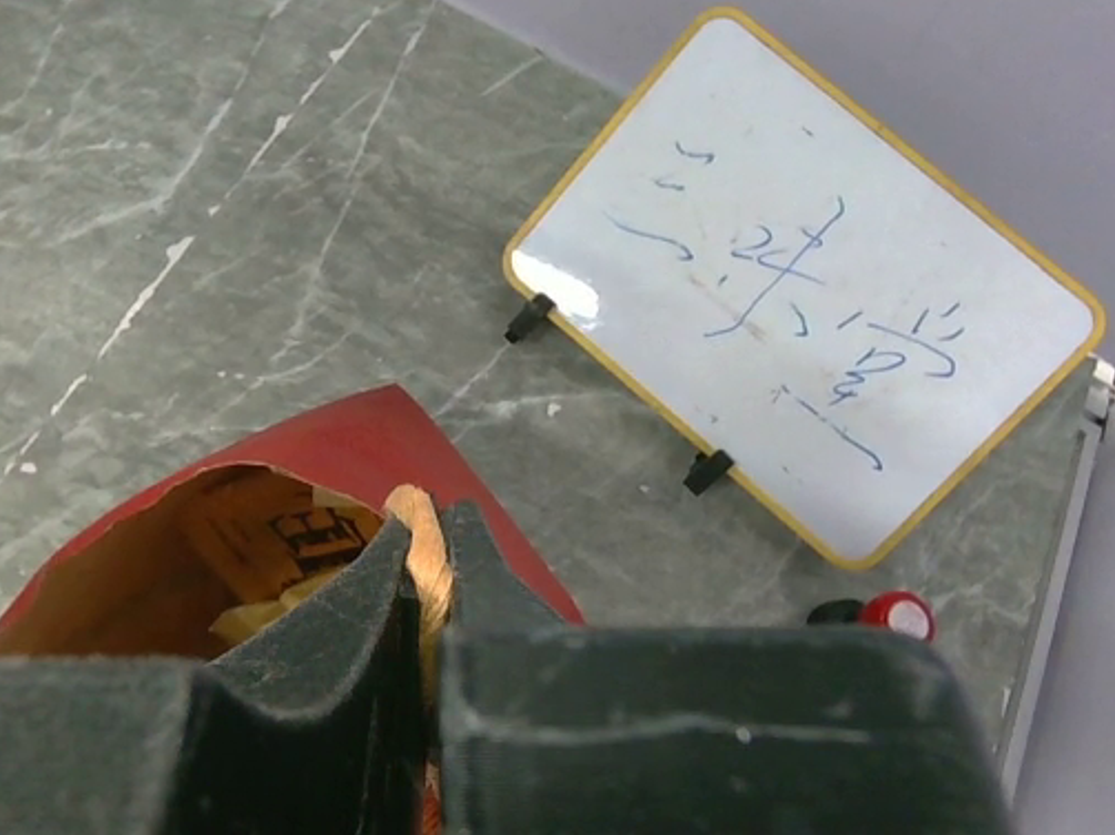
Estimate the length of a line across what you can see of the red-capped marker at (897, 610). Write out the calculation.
Real size ≈ 3.5 cm
Edges: (870, 602), (933, 621)
Apparent size = sqrt((933 - 870)^2 + (621 - 602)^2) = 66 px
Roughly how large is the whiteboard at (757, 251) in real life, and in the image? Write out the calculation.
Real size ≈ 29.9 cm
Edges: (609, 122), (987, 451)
Apparent size = sqrt((987 - 609)^2 + (451 - 122)^2) = 501 px
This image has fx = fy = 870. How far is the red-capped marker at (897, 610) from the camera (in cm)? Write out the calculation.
Depth = focal length * real size / apparent size = 870 * 3.5 / 66 = 46.1 cm
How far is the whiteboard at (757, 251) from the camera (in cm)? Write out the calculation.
Depth = focal length * real size / apparent size = 870 * 29.9 / 501 = 51.9 cm
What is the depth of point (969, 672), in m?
0.547
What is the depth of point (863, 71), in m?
0.553
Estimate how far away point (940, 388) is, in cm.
51.2
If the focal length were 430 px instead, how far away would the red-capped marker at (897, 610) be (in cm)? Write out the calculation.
Depth = focal length * real size / apparent size = 430 * 3.5 / 66 = 22.8 cm
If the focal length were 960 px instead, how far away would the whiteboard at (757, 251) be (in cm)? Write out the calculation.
Depth = focal length * real size / apparent size = 960 * 29.9 / 501 = 57.3 cm
